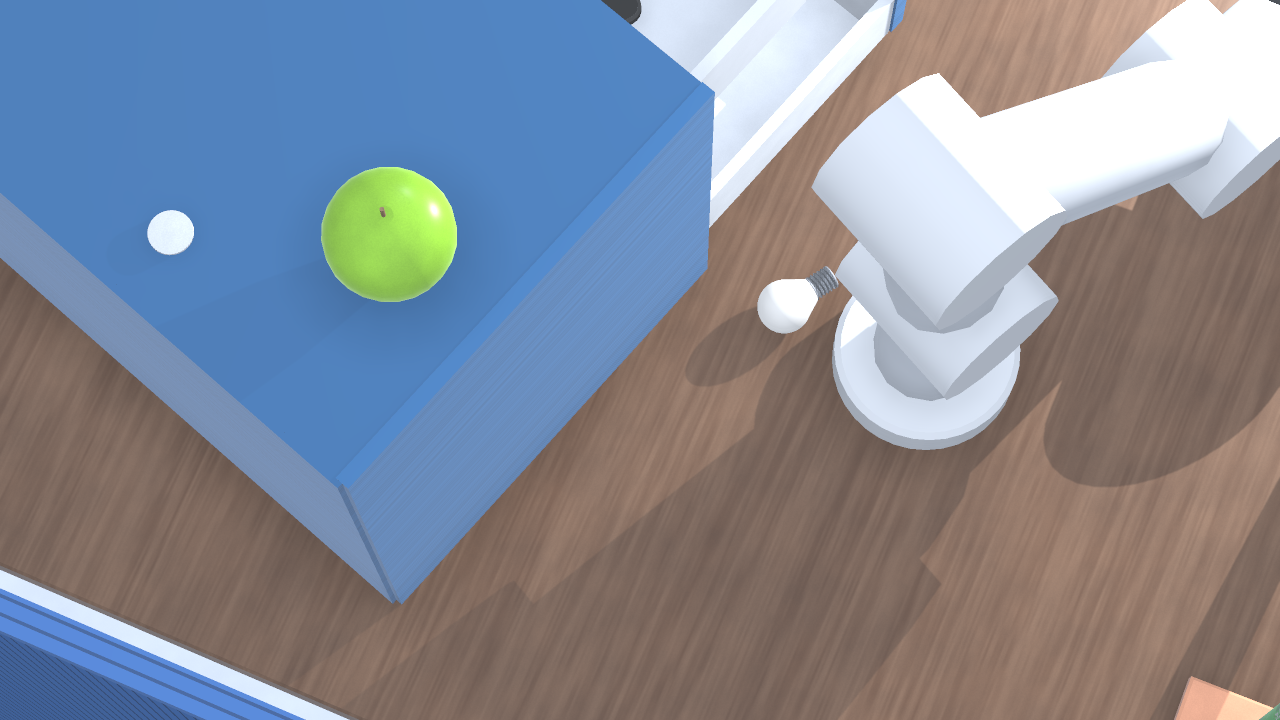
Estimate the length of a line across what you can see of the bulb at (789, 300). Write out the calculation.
Actual size ~ 5.7 cm
Edges: (765, 325), (823, 267)
Size in the image = sqrt((823 - 765)**2 + (325 - 267)**2) = 82 px
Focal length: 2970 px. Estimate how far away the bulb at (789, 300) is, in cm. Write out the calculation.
Distance from the camera = focal length * actual size / size in the image = 2970 * 5.7 / 82 = 206.5 cm
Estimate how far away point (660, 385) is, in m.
1.964
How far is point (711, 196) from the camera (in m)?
1.929
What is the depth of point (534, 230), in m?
1.643
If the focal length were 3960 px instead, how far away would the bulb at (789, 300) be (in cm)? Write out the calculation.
Distance from the camera = focal length * actual size / size in the image = 3960 * 5.7 / 82 = 275.3 cm
